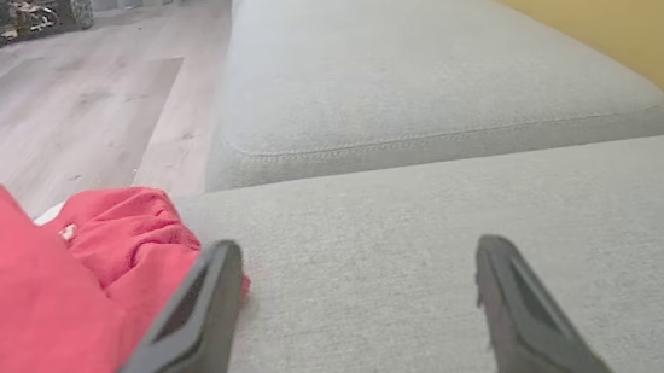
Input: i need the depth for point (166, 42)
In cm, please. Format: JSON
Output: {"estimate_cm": 265.2}
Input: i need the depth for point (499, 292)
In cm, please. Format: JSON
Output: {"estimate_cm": 8.9}
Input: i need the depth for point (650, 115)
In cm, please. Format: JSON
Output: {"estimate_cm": 66.7}
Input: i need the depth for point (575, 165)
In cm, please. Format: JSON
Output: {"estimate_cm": 44.5}
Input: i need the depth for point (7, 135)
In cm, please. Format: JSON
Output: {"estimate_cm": 174.6}
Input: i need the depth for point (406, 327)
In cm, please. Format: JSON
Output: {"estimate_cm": 29.4}
